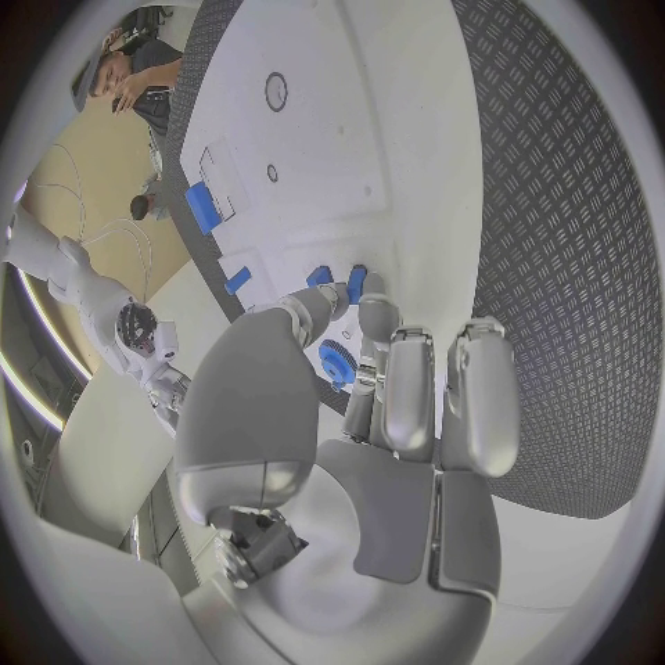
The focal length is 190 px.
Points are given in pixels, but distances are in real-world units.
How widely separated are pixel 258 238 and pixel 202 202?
0.109 m

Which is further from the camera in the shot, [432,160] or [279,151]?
[279,151]

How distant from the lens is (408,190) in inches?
3.37

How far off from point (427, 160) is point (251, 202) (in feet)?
0.557

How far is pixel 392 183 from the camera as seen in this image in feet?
0.286

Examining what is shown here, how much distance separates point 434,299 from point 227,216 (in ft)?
0.702

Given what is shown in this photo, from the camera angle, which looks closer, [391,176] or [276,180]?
[391,176]

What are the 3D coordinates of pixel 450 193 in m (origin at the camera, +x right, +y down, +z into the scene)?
(0.057, -0.057, 0.074)

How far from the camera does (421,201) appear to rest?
0.279 feet

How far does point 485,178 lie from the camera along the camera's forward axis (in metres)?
0.063

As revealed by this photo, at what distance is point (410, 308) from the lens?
131 mm

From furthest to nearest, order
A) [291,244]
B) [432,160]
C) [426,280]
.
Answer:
[291,244]
[426,280]
[432,160]

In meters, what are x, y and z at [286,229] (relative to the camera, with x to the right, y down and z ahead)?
(-0.046, -0.077, 0.158)

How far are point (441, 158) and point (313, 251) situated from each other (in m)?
0.111

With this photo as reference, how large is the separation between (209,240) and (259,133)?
11.30 inches

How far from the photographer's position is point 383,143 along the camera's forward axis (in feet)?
0.252

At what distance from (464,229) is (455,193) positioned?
0.016 metres

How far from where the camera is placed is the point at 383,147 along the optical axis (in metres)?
0.078

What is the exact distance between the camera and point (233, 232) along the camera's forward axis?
22.9 centimetres

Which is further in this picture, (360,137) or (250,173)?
(250,173)

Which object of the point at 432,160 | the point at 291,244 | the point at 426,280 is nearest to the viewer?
the point at 432,160

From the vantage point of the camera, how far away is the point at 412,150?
72 mm

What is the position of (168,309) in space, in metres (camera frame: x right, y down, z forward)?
(-1.299, -0.156, 1.111)
